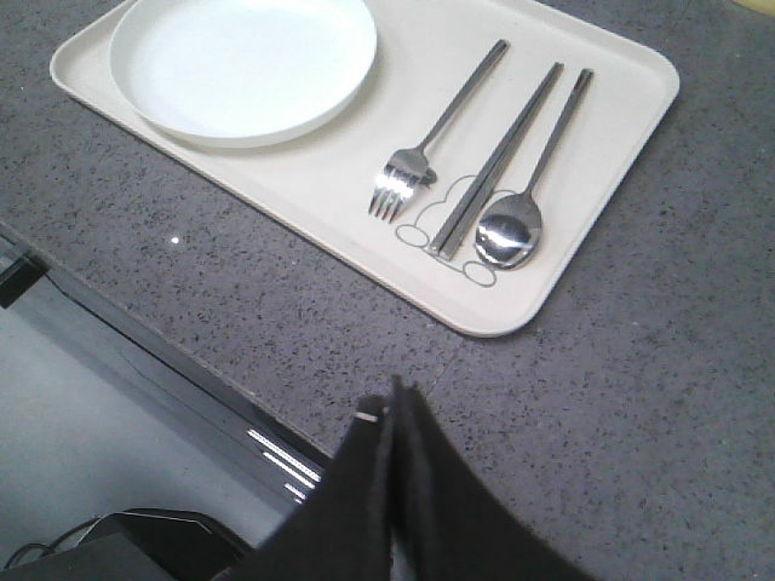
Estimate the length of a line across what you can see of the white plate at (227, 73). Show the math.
True size ≈ 17.2 cm
Edges: (112, 73), (366, 73)
Size in the image = 366 - 112 = 254 px
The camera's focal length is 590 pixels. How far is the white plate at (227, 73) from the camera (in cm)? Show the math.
Depth = focal length · true size / size in the image = 590 · 17.2 / 254 = 40.0 cm
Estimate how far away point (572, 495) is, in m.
0.28
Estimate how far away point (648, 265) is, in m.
0.35
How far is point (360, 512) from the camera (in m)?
0.07
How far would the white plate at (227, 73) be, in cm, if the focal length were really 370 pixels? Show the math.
Depth = focal length · true size / size in the image = 370 · 17.2 / 254 = 25.1 cm
